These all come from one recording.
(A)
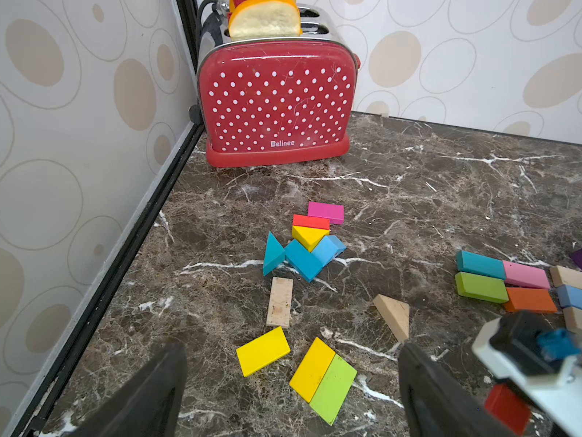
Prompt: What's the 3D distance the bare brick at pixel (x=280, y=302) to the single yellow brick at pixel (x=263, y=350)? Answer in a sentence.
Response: The distance from the bare brick at pixel (x=280, y=302) to the single yellow brick at pixel (x=263, y=350) is 0.059 metres.

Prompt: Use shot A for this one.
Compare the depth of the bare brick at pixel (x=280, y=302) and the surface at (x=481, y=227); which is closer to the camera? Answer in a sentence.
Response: Comparing the bare brick at pixel (x=280, y=302) and the surface at (x=481, y=227), the smaller distance from the camera belongs to the bare brick at pixel (x=280, y=302).

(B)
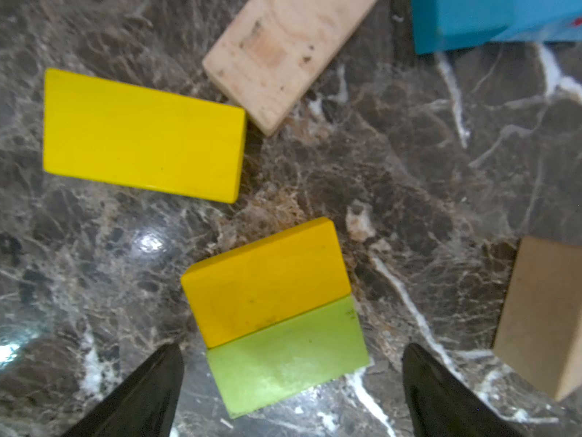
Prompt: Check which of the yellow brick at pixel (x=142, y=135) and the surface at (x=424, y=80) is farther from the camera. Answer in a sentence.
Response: Between the yellow brick at pixel (x=142, y=135) and the surface at (x=424, y=80), the more distant from the lens is the surface at (x=424, y=80).

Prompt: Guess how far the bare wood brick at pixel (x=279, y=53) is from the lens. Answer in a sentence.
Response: The estimated depth of the bare wood brick at pixel (x=279, y=53) from the camera is 0.079 metres.

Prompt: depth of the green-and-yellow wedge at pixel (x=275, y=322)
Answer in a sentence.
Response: The camera is separated from the green-and-yellow wedge at pixel (x=275, y=322) by 0.095 metres.

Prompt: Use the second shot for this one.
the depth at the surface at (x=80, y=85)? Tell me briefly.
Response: The surface at (x=80, y=85) sits 0.074 metres from the camera.

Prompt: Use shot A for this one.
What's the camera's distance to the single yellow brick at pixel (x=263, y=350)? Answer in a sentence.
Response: The range from the camera to the single yellow brick at pixel (x=263, y=350) is 0.297 metres.

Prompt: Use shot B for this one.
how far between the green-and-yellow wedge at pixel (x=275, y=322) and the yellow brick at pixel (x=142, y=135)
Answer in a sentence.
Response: The actual distance between the green-and-yellow wedge at pixel (x=275, y=322) and the yellow brick at pixel (x=142, y=135) is close to 0.077 metres.

